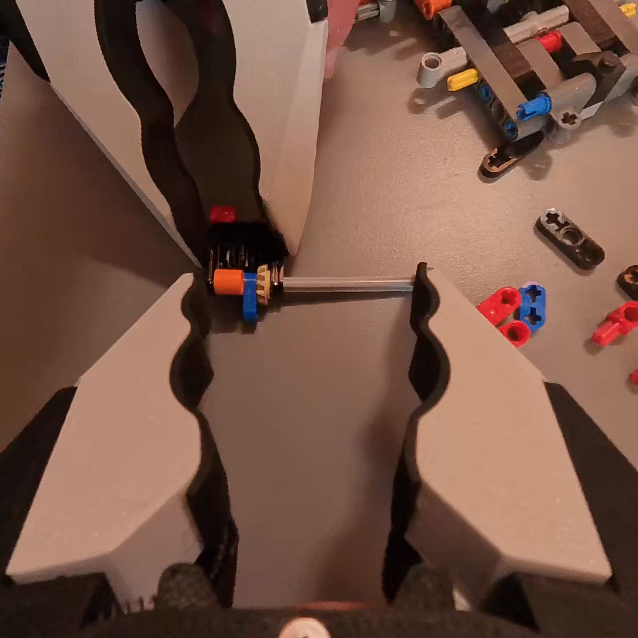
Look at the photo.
(1) Find the distance between the assembly near column 243, row 268 and the camera. (in cm) Roughly is fine. Don't use digits.
Solution: fifteen centimetres
(2) Find the distance between the grey table near column 356, row 173 and the camera. (in cm) Roughly is fine. Don't use digits.
Solution: seventeen centimetres
(3) Find the distance between the spot at column 476, row 176 and the camera. (in cm) Roughly is fine. Don't use digits.
Solution: sixteen centimetres
(4) Find the distance between the thin grey axle near column 347, row 284 and the camera. (in cm) Roughly is fine. Don't use digits.
Solution: fifteen centimetres
(5) Find the distance between the large part-built lego chassis near column 533, row 2 and the camera. (in cm) Roughly is fine. Don't use digits.
Solution: sixteen centimetres
